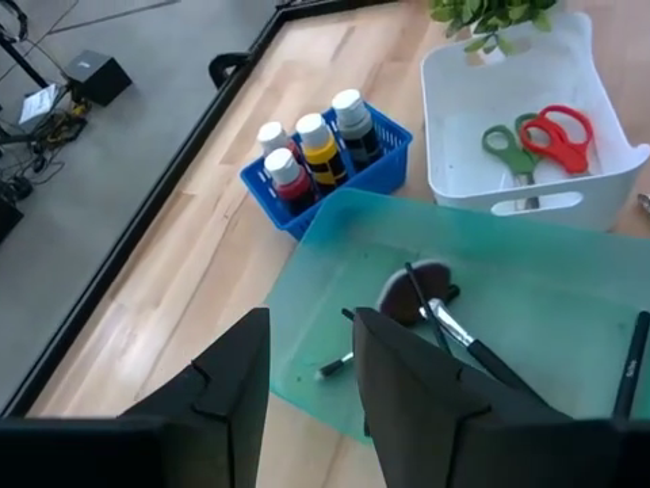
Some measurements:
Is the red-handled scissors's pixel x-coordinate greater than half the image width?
yes
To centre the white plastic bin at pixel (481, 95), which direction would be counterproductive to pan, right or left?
left
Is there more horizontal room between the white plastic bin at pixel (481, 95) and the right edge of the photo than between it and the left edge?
no
